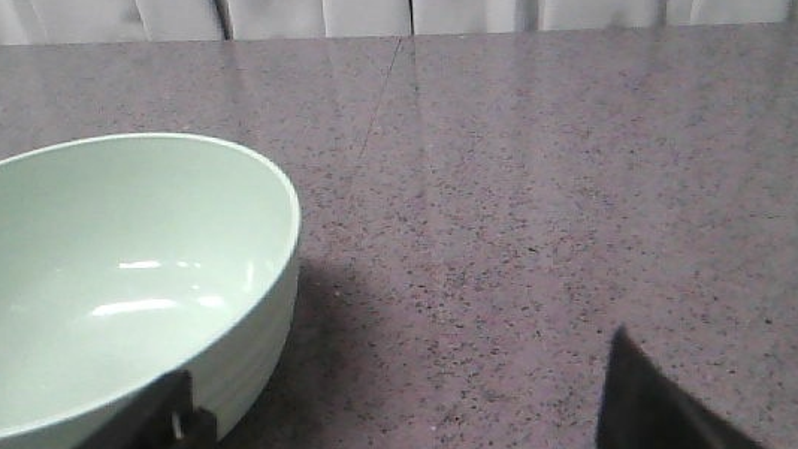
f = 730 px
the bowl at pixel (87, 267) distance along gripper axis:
10.2 in
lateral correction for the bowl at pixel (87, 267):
Left
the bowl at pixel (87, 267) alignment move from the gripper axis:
Left by 6.4 in; down by 3.6 in
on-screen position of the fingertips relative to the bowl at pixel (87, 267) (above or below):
Below
